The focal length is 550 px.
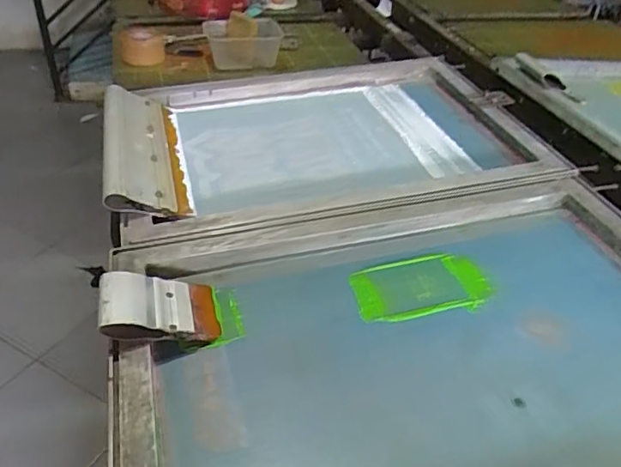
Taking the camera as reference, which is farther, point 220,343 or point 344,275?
point 344,275

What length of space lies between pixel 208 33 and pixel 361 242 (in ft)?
2.45

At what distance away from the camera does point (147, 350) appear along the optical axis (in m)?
0.57

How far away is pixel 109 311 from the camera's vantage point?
56.6 centimetres

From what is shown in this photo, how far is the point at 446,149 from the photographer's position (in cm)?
90.8

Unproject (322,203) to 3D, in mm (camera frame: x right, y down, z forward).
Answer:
(17, -41, 741)

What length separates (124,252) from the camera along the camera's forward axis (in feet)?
2.21

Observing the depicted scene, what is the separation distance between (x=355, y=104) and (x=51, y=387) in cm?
122.5

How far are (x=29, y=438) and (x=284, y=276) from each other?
4.074ft

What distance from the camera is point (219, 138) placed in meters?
0.93

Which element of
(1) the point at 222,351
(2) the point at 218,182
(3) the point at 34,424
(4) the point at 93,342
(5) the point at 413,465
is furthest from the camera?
(4) the point at 93,342

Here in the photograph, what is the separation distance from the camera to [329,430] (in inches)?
20.44

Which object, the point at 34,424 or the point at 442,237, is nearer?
the point at 442,237

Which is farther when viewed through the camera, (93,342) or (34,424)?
(93,342)

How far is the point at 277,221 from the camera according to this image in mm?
715

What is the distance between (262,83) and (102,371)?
3.430 ft

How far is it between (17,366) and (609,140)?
5.732ft

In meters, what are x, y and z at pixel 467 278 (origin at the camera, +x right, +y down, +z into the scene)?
(0.194, 0.055, 0.671)

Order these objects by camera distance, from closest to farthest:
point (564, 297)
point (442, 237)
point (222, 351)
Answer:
point (222, 351), point (564, 297), point (442, 237)

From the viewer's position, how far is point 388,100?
1035 mm

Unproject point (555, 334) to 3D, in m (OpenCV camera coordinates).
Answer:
(0.275, 0.113, 0.612)

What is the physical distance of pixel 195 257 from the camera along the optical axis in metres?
0.68

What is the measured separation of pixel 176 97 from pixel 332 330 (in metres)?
0.61
